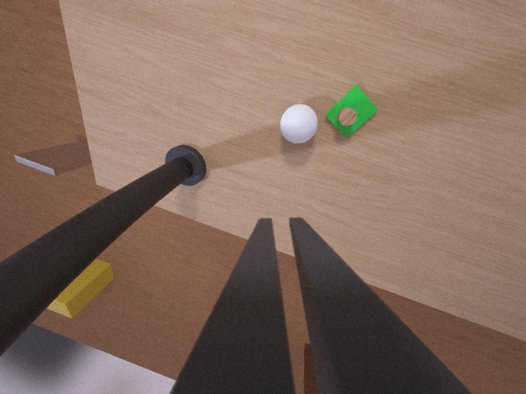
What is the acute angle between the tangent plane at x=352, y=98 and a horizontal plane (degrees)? 0
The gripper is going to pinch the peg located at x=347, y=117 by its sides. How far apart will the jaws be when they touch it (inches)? 1.0
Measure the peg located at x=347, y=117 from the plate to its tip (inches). 0.9
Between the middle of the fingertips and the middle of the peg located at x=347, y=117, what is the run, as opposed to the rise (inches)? 2.9
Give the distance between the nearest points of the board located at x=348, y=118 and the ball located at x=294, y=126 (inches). 0.8
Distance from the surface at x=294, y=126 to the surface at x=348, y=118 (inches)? 3.4
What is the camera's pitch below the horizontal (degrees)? 59
